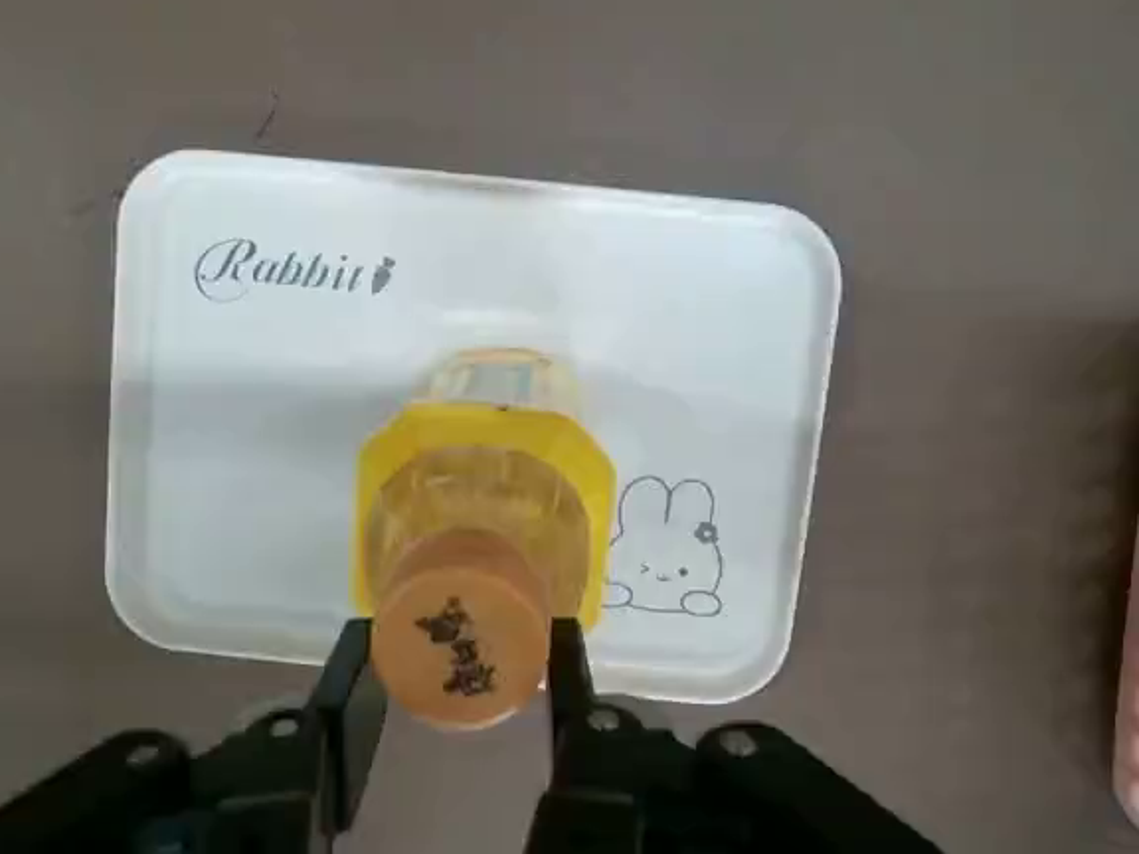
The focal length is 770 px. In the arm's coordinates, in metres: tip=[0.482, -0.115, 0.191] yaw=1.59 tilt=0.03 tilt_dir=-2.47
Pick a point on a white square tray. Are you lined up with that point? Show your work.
White square tray: pixel (689, 309)
Going straight down, the gripper lands at: (466, 651)
Offset right in the image: about 0.083 m
Offset up in the image: about 0.068 m
Image right, in the arm's axes = (cos(yaw), sin(yaw)) = (cos(1.59), sin(1.59)) = (-0.019, 1.000)
Image up, in the arm's axes = (-sin(yaw), cos(yaw)) = (-1.000, -0.019)
Move = offset right * image right + offset up * image up = 0.083 * (-0.019, 1.000) + 0.068 * (-1.000, -0.019) = (-0.070, 0.082) m
Goal = tip + move = (0.482, -0.115) + (-0.070, 0.082) = (0.412, -0.033) m
Distance to move = sqrt((-0.070)^2 + 0.082^2) = 0.108 m
Lined up (within 0.02 m)? 0.108 >= 0.02, so no
